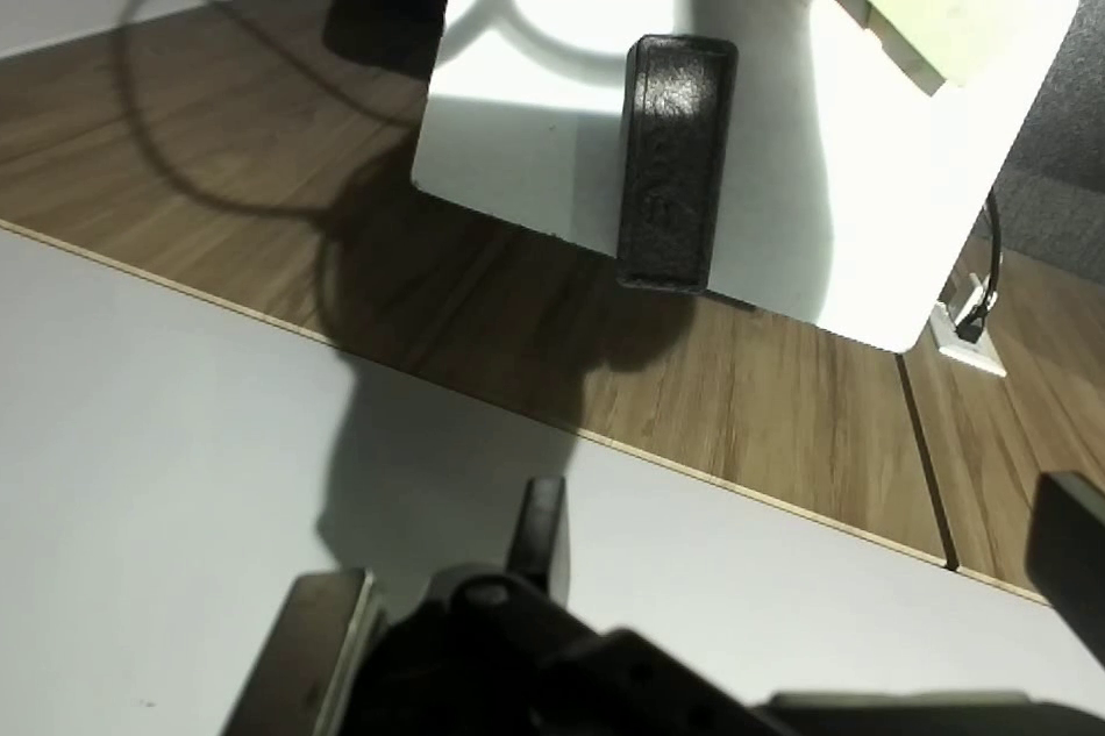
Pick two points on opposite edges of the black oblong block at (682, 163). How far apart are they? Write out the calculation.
True span ≈ 5.2 cm
Endpoints: (624, 157), (721, 167)
Apparent span = sqrt((721 - 624)^2 + (167 - 157)^2) = 98 px
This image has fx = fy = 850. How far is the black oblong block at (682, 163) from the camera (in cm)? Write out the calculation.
Depth = focal length * true span / apparent span = 850 * 5.2 / 98 = 45.1 cm
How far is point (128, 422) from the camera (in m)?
0.497
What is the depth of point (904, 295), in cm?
46.7
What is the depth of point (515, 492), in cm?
55.7
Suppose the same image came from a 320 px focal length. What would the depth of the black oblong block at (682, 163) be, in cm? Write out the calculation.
Depth = focal length * true span / apparent span = 320 * 5.2 / 98 = 17.0 cm
